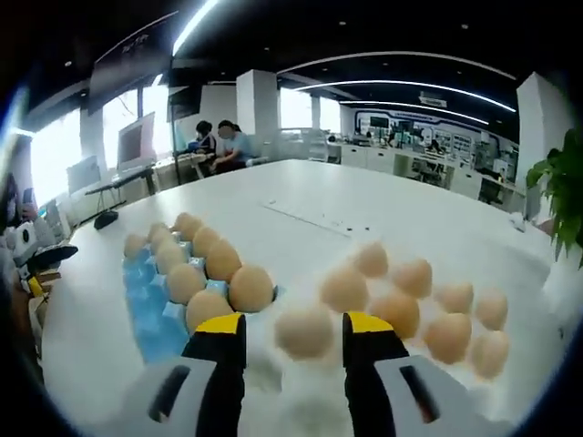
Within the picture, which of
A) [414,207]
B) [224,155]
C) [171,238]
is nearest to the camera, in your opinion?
[171,238]

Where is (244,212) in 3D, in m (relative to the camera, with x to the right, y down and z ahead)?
(-0.108, -0.027, 0.406)

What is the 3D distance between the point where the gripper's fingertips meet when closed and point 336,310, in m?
0.026

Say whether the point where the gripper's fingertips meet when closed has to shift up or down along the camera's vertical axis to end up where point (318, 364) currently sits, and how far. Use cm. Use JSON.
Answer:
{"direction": "down", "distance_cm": 3.3}

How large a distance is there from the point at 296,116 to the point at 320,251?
6377 millimetres

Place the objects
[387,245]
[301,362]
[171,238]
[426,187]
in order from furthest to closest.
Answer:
[426,187] → [387,245] → [171,238] → [301,362]

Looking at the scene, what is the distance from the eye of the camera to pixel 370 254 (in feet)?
0.577

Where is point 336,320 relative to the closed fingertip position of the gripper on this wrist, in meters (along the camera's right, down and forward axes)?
(0.020, 0.016, 0.002)

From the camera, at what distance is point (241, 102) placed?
376.3cm

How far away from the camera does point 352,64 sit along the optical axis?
9.938 ft

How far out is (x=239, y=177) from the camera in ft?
2.319

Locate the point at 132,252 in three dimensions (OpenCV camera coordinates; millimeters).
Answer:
(-233, 40, 202)

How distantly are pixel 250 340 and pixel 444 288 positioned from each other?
17.3 centimetres

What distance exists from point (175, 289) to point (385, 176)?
0.817m

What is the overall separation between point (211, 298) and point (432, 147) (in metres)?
6.083

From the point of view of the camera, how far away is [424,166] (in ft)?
9.306

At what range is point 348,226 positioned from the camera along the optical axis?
342 mm

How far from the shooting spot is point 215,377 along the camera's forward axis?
0.189ft

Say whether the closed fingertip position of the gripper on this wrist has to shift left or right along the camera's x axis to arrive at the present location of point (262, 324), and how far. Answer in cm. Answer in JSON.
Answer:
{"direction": "left", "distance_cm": 3.5}

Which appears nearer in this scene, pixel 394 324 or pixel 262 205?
pixel 394 324

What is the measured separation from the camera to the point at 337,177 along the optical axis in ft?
2.197

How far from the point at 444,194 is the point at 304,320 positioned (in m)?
0.726

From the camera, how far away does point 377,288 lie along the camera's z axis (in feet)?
0.492

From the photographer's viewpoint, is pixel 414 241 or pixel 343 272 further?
pixel 414 241

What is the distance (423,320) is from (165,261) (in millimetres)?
254

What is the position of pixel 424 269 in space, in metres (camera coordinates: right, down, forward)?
(0.119, 0.041, 0.144)

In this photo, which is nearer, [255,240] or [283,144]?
[255,240]
